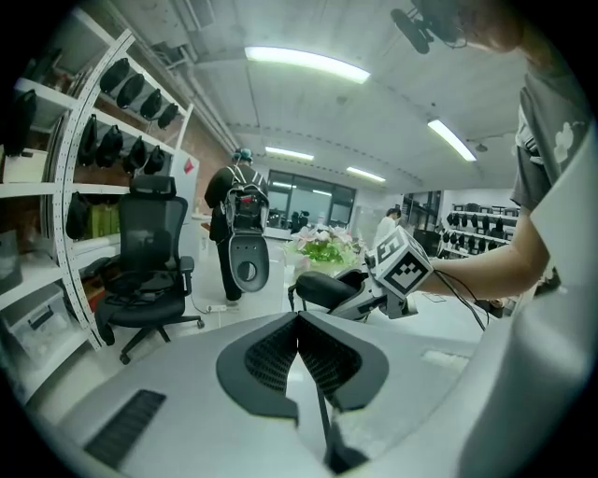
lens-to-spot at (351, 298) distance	0.2 m
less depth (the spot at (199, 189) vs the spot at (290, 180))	the spot at (199, 189)
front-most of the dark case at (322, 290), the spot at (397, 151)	the dark case at (322, 290)
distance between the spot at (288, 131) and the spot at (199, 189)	2.3 m
